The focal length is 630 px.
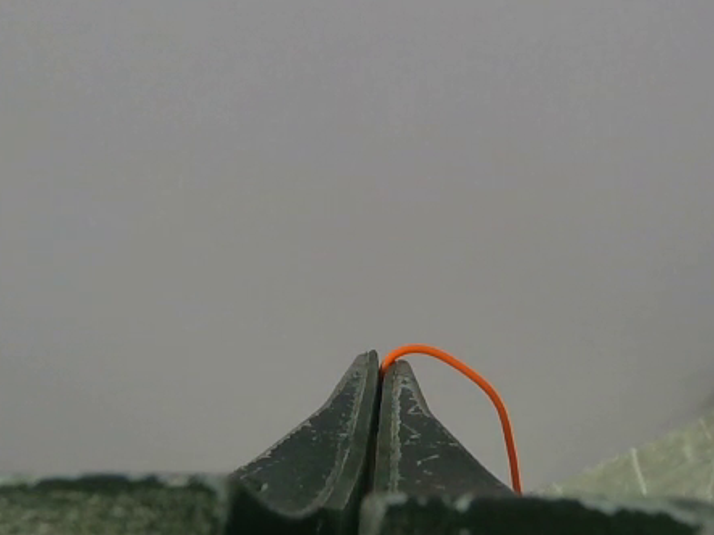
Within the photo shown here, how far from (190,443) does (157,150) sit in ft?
0.80

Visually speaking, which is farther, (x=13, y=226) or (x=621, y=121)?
(x=621, y=121)

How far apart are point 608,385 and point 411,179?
313 mm

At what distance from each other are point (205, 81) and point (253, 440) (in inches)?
11.43

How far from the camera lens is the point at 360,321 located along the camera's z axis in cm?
46.9

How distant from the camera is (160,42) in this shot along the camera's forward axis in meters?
0.34

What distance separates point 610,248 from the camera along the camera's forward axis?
0.48 metres

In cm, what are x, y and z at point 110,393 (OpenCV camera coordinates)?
(-17.4, 9.0, 45.7)

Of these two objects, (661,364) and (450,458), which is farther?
(661,364)

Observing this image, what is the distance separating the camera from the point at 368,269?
446 mm

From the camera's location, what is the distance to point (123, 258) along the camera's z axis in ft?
1.32

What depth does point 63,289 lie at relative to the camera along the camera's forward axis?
405 millimetres

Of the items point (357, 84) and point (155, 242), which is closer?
point (357, 84)

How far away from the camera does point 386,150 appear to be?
0.40m

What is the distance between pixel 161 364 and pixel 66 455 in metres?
0.11

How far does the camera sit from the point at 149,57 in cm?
34.1

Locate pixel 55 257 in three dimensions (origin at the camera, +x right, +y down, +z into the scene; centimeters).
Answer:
(-17.9, -0.6, 39.2)
